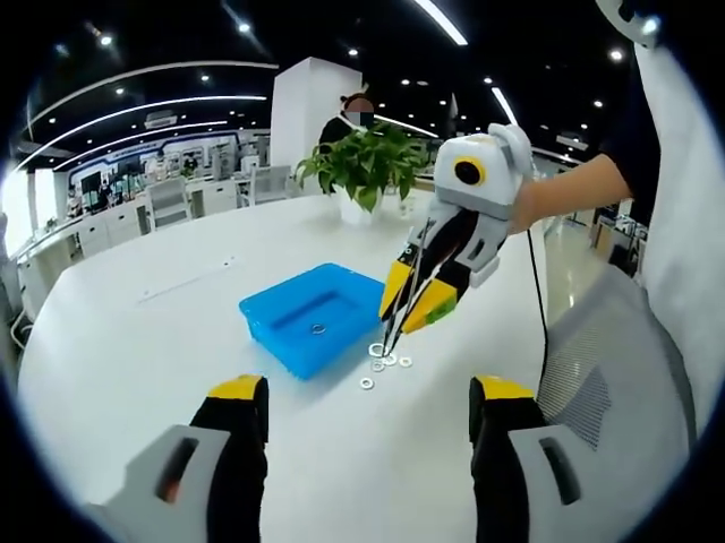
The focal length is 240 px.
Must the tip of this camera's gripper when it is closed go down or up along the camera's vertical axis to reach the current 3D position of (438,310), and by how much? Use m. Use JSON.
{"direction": "up", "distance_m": 0.031}

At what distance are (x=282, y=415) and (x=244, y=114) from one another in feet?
20.82

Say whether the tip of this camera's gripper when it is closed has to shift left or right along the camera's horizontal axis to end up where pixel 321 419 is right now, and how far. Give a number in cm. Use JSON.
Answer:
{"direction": "left", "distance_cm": 4.7}

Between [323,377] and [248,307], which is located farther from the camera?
[248,307]

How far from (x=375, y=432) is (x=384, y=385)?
0.196ft

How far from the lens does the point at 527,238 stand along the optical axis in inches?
33.24

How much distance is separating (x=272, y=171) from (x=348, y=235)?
234.5 cm

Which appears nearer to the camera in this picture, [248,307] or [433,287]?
[433,287]

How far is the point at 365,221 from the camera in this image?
0.78 m

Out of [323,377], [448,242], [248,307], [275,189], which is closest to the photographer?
[448,242]

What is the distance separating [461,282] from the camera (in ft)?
0.55

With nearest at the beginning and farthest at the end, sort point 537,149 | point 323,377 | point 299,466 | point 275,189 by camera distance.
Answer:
point 299,466 < point 323,377 < point 275,189 < point 537,149

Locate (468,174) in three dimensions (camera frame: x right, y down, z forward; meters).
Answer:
(0.081, -0.078, 0.168)

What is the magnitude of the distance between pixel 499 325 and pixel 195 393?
1.393ft

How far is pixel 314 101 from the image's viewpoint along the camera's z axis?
2.65 m

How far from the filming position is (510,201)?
0.17 m

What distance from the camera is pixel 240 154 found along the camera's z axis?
15.387 ft

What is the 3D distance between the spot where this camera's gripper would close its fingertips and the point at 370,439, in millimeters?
108

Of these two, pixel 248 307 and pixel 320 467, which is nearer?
pixel 320 467

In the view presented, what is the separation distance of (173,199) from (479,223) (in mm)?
2659

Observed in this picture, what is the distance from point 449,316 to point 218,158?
138.83 inches

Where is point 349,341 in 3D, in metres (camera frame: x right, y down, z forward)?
(-0.021, 0.083, 0.281)

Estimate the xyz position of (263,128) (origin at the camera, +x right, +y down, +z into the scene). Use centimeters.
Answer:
(-254.9, -353.5, 469.8)

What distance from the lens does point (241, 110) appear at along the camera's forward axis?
4098mm

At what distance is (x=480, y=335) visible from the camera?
31.1cm

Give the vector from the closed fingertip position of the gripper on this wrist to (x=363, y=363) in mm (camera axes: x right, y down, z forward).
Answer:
(-8, 47, 147)

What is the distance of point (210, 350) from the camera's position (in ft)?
0.81
